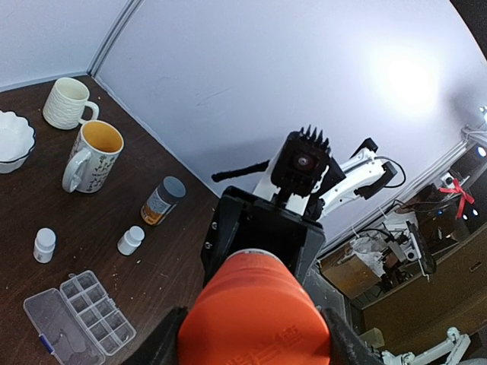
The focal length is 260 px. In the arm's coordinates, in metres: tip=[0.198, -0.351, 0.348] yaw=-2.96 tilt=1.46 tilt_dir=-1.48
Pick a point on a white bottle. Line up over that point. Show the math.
White bottle: pixel (131, 241)
Spot straight below the gripper: below the image
Offset right in the image ~ -0.026 m
Offset up in the image ~ 0.242 m
Image right, in the arm's axes = (cos(yaw), sin(yaw)) = (cos(-2.96), sin(-2.96)) = (-0.984, -0.181)
Image up, in the arm's axes = (-sin(yaw), cos(yaw)) = (0.181, -0.984)
Move = offset right * image right + offset up * image up = -0.026 * (-0.984, -0.181) + 0.242 * (0.181, -0.984) = (0.069, -0.233) m
New position = tip + move = (0.198, -0.351) + (0.069, -0.233) = (0.267, -0.584) m
Length of the move = sqrt(0.069**2 + (-0.233)**2) = 0.243 m
Lined up before moving (within 0.02 m)? 0.243 >= 0.02, so no
